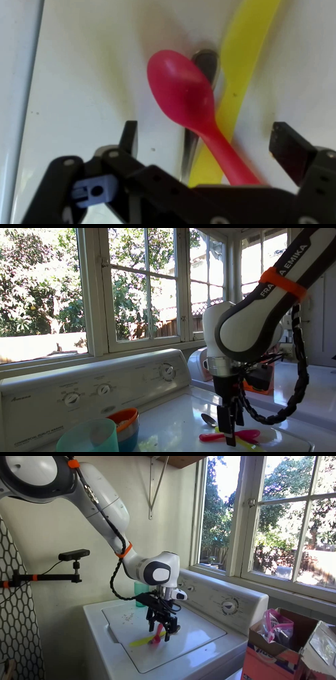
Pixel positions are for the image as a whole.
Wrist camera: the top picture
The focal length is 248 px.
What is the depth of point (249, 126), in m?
0.162
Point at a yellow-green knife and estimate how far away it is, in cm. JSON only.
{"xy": [242, 48], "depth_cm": 15.3}
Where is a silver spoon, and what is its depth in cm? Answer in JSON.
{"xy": [207, 63], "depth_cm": 15.4}
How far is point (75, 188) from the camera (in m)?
0.095
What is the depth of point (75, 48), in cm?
15.2
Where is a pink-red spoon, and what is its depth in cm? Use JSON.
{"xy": [182, 85], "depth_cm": 14.7}
